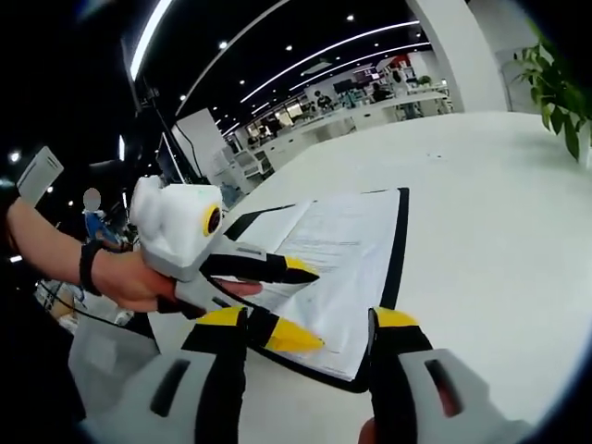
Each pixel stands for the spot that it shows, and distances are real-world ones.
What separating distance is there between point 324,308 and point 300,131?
2799 millimetres

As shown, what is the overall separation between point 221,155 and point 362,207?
13.077 feet

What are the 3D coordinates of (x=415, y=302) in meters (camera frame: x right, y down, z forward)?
(0.107, 0.073, 0.155)

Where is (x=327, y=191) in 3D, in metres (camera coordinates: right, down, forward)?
(0.057, -0.084, 0.457)

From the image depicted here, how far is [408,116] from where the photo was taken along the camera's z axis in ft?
11.185

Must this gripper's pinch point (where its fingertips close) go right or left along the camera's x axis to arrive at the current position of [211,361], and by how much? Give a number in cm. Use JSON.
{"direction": "left", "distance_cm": 3.9}

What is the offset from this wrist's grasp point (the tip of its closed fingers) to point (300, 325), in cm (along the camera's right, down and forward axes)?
(-0.8, 4.0, 5.8)

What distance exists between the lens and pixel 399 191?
0.311 m

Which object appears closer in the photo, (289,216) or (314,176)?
(289,216)

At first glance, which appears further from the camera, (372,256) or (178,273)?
(372,256)

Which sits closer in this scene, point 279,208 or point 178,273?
point 178,273

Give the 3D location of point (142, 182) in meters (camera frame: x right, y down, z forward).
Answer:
(-0.119, -0.032, 0.106)

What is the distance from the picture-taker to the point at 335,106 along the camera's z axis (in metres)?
4.981

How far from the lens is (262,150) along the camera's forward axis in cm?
305.0

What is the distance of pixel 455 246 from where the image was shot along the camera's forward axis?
0.576 feet

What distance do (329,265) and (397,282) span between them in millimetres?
88

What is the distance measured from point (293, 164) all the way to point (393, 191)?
657 millimetres

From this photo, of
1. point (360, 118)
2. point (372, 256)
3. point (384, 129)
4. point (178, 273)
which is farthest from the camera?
point (360, 118)

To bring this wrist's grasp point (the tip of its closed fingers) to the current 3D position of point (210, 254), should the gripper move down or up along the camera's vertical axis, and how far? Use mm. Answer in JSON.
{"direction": "up", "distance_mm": 34}

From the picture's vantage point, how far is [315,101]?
4.936 meters

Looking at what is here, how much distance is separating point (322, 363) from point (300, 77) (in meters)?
6.430

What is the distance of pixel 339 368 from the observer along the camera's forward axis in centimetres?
13.1

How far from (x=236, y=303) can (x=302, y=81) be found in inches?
250.19

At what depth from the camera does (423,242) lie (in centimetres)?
20.7

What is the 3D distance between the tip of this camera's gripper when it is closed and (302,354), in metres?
0.062

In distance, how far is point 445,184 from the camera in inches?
10.57

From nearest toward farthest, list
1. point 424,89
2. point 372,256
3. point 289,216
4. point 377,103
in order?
point 372,256 < point 289,216 < point 377,103 < point 424,89
